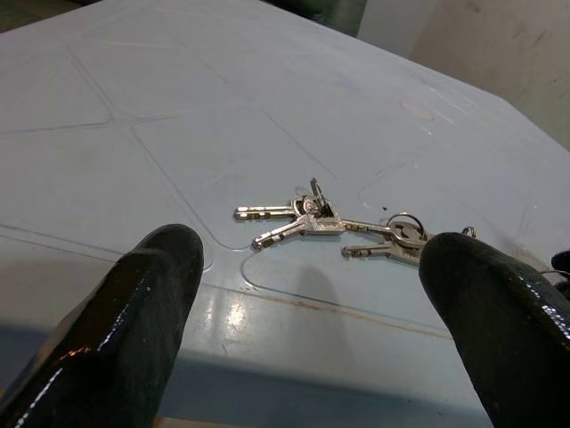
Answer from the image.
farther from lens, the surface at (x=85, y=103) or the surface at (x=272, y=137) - The surface at (x=272, y=137)
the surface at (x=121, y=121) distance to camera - 19.8 centimetres
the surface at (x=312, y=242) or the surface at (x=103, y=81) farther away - The surface at (x=103, y=81)
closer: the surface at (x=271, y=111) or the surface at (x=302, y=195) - The surface at (x=302, y=195)
